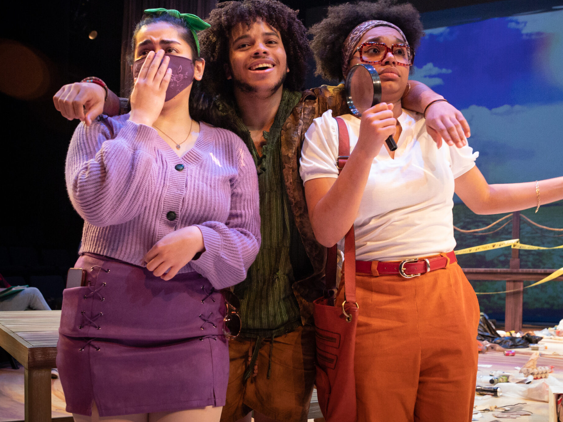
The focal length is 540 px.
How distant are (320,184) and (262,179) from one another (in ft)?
0.83

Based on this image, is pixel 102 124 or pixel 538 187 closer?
pixel 102 124

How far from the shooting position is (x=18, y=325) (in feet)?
7.06

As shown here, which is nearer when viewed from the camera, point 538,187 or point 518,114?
point 538,187

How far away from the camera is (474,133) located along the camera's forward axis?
20403 millimetres

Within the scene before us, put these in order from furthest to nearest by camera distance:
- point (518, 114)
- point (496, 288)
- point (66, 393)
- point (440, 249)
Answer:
1. point (518, 114)
2. point (496, 288)
3. point (440, 249)
4. point (66, 393)

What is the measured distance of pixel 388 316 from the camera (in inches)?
51.0

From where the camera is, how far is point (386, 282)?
1.31 m

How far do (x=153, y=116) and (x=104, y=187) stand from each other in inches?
8.4

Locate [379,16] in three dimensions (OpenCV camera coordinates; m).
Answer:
(0.31, -0.61, 1.72)

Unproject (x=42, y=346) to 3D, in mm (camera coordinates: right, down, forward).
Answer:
(-726, 411, 1643)

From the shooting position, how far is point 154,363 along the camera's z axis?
1124 millimetres

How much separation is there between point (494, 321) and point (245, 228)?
24.1 feet

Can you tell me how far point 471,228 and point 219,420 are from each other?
19210mm

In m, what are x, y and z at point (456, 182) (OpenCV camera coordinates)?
(0.50, -0.08, 1.56)

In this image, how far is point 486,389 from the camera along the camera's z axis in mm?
4049

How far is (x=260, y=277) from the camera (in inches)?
58.9

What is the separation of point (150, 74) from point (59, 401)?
3324 mm

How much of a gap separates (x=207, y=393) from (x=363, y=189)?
1.82 ft

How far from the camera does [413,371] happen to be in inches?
49.9

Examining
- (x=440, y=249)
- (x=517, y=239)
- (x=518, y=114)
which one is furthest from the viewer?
(x=518, y=114)

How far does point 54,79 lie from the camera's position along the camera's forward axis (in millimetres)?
8477

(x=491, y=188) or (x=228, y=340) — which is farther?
(x=491, y=188)
